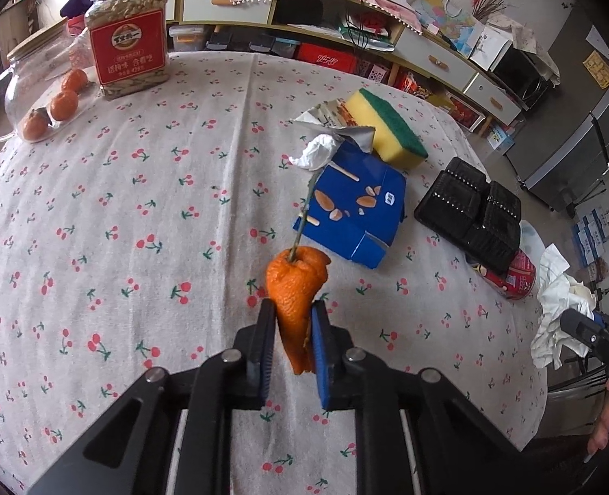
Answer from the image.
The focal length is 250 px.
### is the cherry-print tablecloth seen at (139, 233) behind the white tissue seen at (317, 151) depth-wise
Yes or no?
no

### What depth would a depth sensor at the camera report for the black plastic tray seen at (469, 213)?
18.0 cm

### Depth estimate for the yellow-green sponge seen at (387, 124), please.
20.2 cm

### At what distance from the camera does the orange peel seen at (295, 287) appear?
11.5 cm

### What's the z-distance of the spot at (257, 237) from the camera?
16.3 cm

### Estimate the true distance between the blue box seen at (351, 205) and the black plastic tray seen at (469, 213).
10.8 cm

